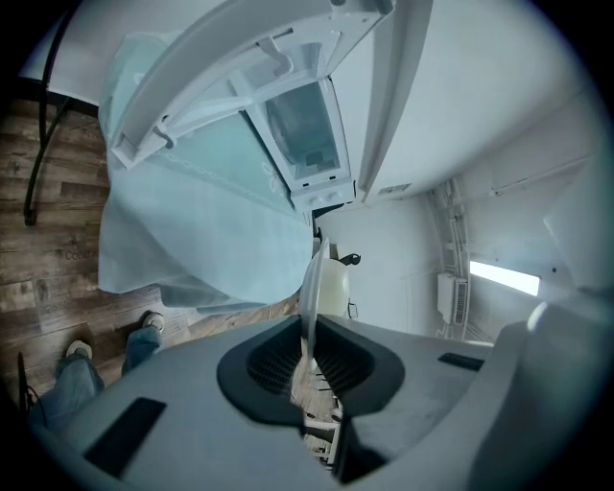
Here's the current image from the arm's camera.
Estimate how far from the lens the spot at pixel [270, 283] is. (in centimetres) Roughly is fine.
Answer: 35 centimetres
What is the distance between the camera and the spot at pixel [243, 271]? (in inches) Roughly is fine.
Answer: 11 inches
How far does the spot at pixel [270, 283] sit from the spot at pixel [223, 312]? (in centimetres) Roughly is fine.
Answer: 21 centimetres
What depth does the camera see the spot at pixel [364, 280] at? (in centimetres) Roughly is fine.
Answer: 284 centimetres
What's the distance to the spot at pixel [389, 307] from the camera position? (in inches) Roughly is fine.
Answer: 105 inches
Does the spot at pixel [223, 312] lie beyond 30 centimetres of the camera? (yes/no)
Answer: yes
